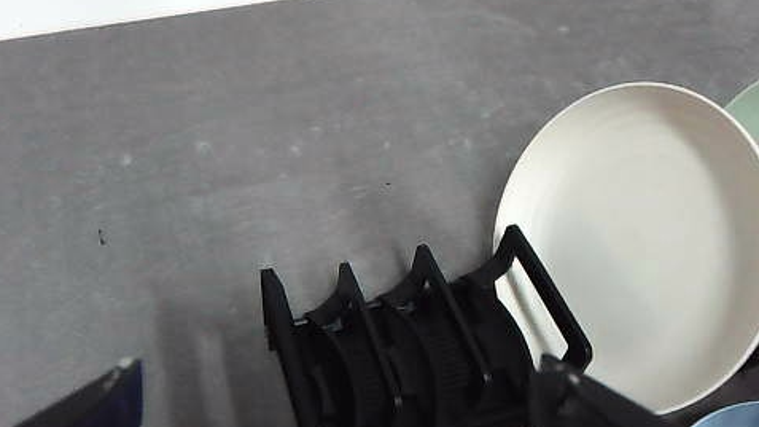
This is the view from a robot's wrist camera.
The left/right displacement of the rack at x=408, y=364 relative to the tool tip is 4.6 cm to the right.
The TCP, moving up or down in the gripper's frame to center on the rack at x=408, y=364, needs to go 18.0 cm down.
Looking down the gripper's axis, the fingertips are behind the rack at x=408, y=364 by 31.1 cm.
